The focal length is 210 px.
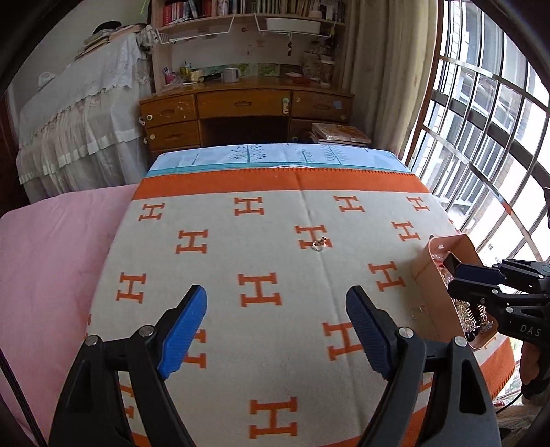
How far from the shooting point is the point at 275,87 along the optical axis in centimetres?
88.3

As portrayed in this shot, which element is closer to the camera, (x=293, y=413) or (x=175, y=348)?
(x=175, y=348)

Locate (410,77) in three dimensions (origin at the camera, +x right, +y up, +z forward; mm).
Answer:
(485, 553, 472)

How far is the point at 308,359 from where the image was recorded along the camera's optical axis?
0.617 feet

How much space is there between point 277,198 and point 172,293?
0.728 feet

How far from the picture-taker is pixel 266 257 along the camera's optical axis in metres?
0.274

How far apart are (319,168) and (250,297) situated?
30.9 cm

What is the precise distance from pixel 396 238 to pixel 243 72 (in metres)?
1.523

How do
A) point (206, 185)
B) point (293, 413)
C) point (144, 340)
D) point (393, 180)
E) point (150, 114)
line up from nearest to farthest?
1. point (144, 340)
2. point (293, 413)
3. point (206, 185)
4. point (393, 180)
5. point (150, 114)

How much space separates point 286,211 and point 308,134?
923 mm

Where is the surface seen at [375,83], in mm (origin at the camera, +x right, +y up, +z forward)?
(489, 718, 738)

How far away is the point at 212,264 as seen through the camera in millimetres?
263

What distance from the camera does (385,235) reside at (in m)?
0.306

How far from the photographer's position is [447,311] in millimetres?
181

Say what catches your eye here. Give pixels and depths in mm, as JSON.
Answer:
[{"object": "desk", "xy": [248, 103], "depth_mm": 936}]

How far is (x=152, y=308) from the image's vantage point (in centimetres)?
21.4

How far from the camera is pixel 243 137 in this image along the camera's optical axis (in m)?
1.236

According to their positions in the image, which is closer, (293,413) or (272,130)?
(293,413)
